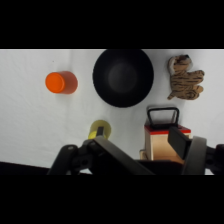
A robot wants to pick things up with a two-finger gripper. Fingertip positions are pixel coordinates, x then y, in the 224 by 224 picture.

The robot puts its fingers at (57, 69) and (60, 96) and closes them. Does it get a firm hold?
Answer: Yes

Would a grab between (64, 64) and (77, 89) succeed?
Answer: No

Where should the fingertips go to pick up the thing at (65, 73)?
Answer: [[61, 68], [63, 97]]

